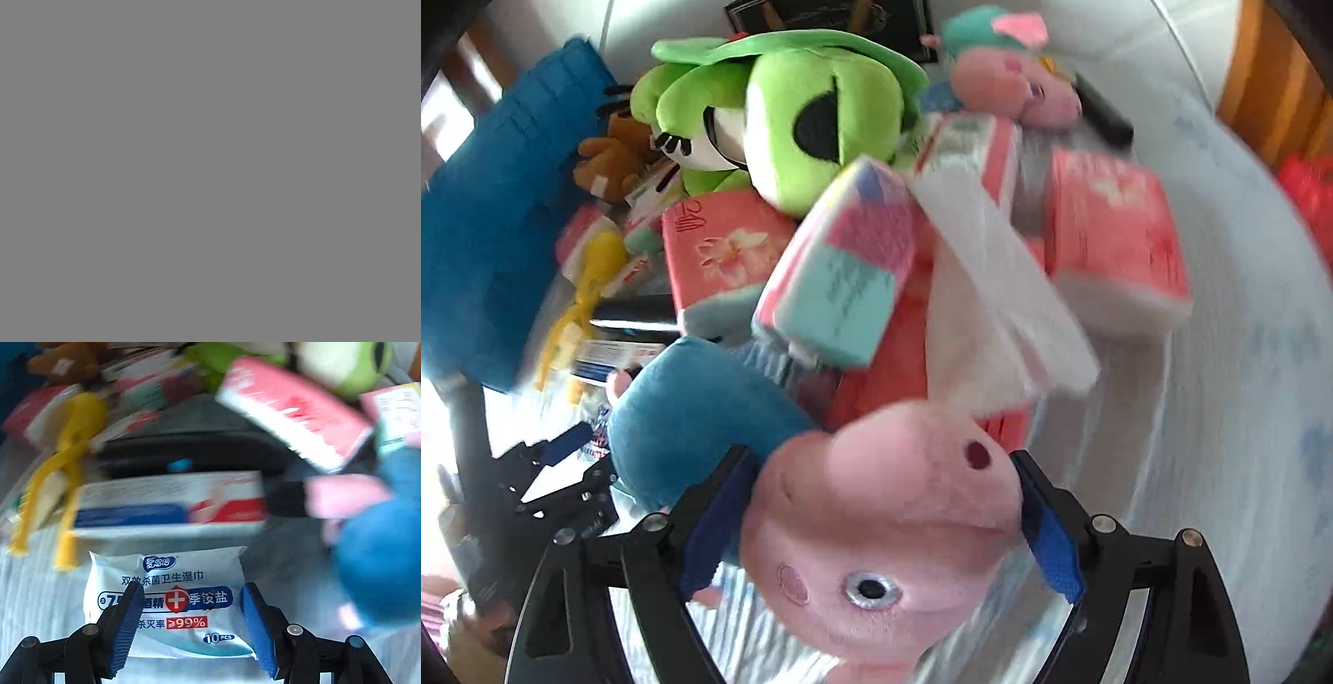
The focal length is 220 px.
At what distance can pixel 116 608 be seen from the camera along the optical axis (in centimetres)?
8.4

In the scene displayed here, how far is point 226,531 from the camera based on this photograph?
5.18 inches

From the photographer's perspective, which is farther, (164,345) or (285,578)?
(164,345)

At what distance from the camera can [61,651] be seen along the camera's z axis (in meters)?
0.06

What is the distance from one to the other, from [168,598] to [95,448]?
0.468 ft

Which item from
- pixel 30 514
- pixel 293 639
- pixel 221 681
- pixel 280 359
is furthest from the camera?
pixel 280 359

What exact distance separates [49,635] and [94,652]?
0.315 ft

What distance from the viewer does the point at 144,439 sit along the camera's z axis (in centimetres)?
15.0

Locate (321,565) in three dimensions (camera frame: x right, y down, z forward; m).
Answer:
(0.076, 0.034, 0.134)

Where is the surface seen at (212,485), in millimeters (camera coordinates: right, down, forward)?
(1, -17, 136)

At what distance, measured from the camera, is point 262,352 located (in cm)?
17.2

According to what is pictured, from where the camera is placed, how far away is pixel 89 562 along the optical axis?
13.6 centimetres

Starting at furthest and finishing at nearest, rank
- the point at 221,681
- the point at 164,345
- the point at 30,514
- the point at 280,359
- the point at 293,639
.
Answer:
the point at 164,345, the point at 280,359, the point at 30,514, the point at 221,681, the point at 293,639

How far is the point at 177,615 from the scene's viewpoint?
10.2 centimetres

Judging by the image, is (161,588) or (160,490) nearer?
(161,588)

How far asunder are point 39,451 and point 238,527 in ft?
0.77

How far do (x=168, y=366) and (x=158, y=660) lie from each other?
24.5 centimetres

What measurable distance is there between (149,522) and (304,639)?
101 mm

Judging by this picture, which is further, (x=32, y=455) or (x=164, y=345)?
(x=164, y=345)

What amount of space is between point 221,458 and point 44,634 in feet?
0.60

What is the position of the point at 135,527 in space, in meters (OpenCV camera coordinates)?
(-0.044, 0.009, 0.124)

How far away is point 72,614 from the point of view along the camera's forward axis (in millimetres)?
117

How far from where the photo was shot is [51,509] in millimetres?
153
